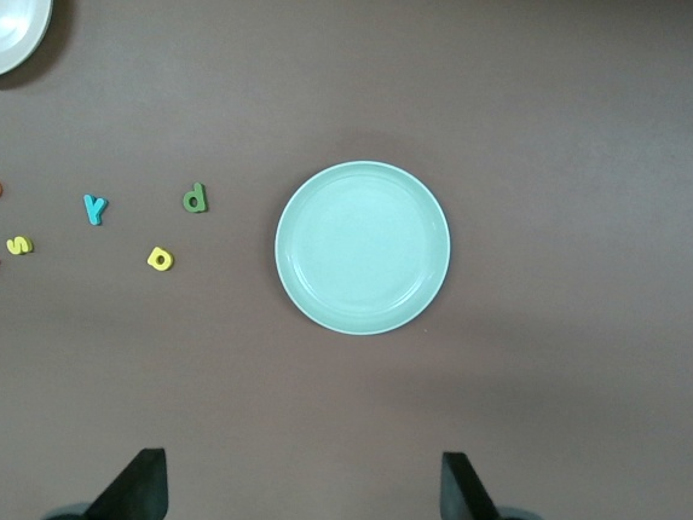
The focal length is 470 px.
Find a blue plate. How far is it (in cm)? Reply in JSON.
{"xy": [362, 244], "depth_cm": 55.2}
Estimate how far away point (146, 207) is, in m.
0.551
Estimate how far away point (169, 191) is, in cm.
54.6
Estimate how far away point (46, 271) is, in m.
0.569
